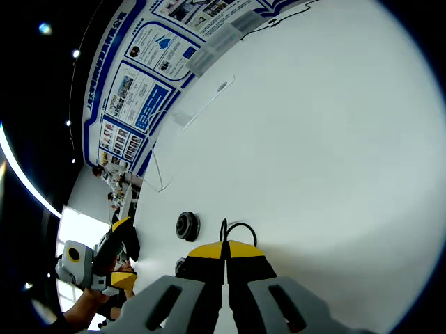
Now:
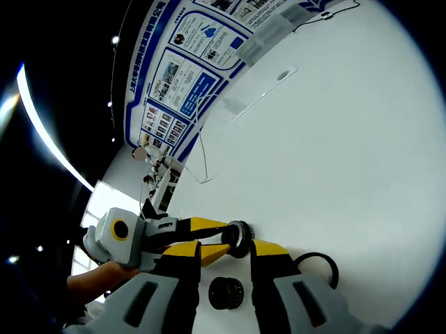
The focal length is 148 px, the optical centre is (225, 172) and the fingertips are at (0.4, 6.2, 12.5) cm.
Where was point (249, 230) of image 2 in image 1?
[195, 219]
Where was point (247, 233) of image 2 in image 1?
[192, 221]
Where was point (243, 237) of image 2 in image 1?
[190, 224]
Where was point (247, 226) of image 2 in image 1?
[194, 216]
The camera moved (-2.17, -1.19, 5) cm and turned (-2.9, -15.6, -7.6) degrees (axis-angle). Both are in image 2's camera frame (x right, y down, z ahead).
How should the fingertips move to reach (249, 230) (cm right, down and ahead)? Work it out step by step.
Match in image 1: (195, 219)
Lens distortion: small
Corrected for the turn = (195, 219) rotated by (2.9, 15.6, 7.6) degrees = (231, 208)
Parallax in y = 208 - 230 = -22 px
Pixels from centre = 208 - 172 = 36 px
Depth = (focal length × move down - pixels from centre × move ahead) / parallax = (148 × (-1.19) - 36 × 5) / (-22) = (-176.12 - 180) / (-22) = -356.12 / (-22) = 16.2 cm
Right of the camera ≈ 2.7 cm
Down from the camera ≈ 6.9 cm
From the fingertips = (right, down, depth) - fingertips = (2.7, 6.9, 16.2) - (0.4, 6.2, 12.5) = (2.3, 0.7, 3.7) cm
Between the fingers? no
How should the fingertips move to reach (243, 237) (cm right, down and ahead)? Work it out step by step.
Match in image 1: (190, 224)
Lens distortion: small
Corrected for the turn = (190, 224) rotated by (2.9, 15.6, 7.6) degrees = (225, 212)
Parallax in y = 212 - 237 = -25 px
Pixels from centre = 212 - 172 = 40 px
Depth = (focal length × move down - pixels from centre × move ahead) / parallax = (148 × (-1.19) - 40 × 5) / (-25) = (-176.12 - 200) / (-25) = -376.12 / (-25) = 15.0 cm
Right of the camera ≈ 1.9 cm
Down from the camera ≈ 7.2 cm
From the fingertips = (right, down, depth) - fingertips = (1.9, 7.2, 15.0) - (0.4, 6.2, 12.5) = (1.5, 1.0, 2.5) cm
Between the fingers? no
